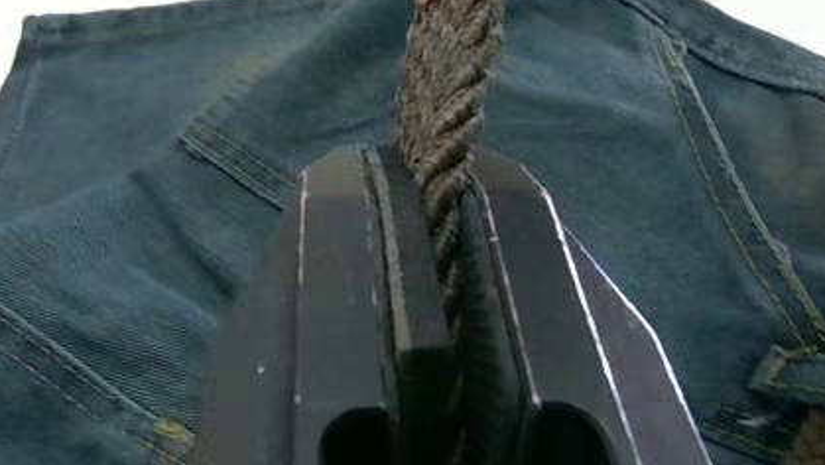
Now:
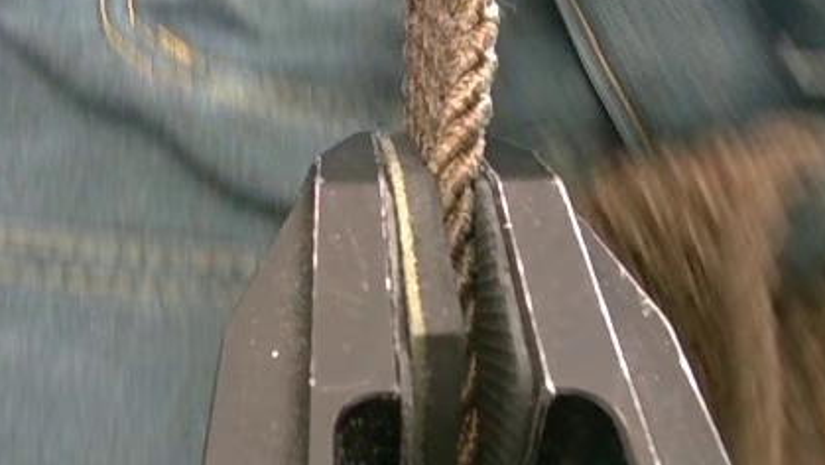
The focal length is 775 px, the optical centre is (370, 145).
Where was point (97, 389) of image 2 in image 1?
out of view
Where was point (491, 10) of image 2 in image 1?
moved
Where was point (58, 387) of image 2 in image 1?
out of view
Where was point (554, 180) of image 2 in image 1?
on the gripper
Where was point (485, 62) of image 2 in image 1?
moved
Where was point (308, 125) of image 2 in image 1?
out of view
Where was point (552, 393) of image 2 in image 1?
on the gripper
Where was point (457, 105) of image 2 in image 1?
moved
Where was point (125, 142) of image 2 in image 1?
out of view
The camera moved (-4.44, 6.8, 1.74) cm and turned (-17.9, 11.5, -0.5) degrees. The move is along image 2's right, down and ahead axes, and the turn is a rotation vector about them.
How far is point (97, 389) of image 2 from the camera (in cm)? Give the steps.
Same point in image 1: out of view, so can't triangulate
Depth ≈ 13.5 cm
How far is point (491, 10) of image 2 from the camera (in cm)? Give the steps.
Same point in image 1: it moved, so can't triangulate
Depth ≈ 7.6 cm
